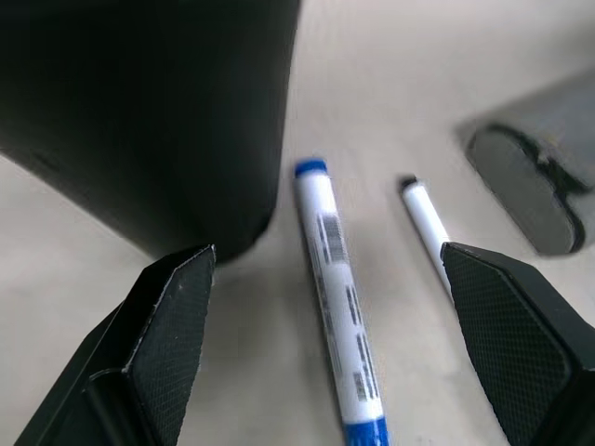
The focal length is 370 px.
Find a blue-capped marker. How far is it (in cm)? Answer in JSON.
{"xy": [363, 413], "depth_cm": 11.4}
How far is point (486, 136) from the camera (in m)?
0.150
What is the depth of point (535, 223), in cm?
14.4
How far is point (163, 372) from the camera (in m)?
0.066
